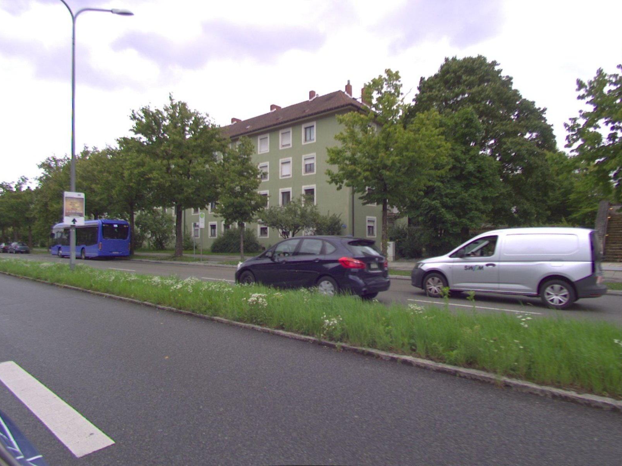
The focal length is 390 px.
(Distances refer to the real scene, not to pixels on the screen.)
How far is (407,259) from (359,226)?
27349 mm

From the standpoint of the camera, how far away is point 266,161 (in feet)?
133

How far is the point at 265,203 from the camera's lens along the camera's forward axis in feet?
84.2

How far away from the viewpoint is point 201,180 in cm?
3313

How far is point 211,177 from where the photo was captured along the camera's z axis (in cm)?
2753

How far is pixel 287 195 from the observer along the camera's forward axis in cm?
3998

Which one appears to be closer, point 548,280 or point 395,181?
point 548,280

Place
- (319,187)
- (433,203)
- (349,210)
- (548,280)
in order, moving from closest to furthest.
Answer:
(548,280) < (433,203) < (349,210) < (319,187)

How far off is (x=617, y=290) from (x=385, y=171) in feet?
29.6

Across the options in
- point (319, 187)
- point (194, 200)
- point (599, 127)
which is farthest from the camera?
point (319, 187)

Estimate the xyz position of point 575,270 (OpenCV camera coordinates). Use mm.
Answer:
(5599, 778, 8210)

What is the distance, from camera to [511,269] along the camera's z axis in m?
9.03

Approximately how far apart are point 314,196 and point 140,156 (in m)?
15.2

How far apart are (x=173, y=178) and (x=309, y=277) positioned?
2502cm

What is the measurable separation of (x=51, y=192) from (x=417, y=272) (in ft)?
145

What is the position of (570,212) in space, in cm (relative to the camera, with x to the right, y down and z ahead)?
(2990, -235, 4472)

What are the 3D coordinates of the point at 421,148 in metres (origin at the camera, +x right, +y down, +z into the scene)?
(4.30, -3.17, 15.06)

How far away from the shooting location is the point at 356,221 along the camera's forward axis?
34.4m

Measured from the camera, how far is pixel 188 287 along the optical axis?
26.4ft

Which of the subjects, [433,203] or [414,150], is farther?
[433,203]

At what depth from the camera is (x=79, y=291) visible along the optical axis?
10.7 metres

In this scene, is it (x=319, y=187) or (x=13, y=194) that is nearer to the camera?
(x=319, y=187)

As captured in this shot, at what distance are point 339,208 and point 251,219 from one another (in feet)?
36.4
